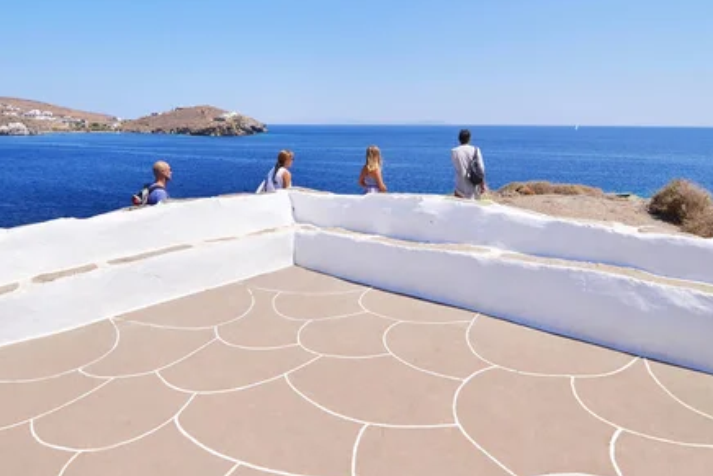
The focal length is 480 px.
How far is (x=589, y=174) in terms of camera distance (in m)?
50.0

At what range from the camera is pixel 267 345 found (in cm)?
299

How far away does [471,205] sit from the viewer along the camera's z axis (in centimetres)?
401

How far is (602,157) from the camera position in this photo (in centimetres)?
7083

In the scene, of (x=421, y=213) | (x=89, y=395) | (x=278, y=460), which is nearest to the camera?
(x=278, y=460)

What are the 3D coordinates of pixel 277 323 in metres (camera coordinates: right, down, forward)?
(-0.56, 0.59, 3.34)

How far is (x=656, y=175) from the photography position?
49.2 m

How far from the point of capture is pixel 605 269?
330cm

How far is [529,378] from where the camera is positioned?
2739 millimetres

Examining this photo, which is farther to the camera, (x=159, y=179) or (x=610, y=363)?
(x=159, y=179)

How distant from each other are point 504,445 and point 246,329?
1753mm

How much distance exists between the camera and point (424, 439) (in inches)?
85.0

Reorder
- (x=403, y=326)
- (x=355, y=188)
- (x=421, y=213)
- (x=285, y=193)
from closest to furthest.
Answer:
1. (x=403, y=326)
2. (x=421, y=213)
3. (x=285, y=193)
4. (x=355, y=188)

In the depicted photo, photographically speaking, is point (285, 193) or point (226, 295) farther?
point (285, 193)

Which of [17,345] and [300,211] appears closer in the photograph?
[17,345]

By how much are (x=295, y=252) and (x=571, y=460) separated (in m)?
3.08

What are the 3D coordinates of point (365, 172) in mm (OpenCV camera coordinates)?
(87, -771, 5680)

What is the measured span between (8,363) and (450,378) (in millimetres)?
2480

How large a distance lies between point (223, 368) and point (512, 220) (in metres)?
2.42

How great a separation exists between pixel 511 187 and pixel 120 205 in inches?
931

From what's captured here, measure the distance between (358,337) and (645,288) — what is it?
1.73 meters

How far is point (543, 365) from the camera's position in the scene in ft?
9.51

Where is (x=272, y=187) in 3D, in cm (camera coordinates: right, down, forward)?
(-100, -60, 557)
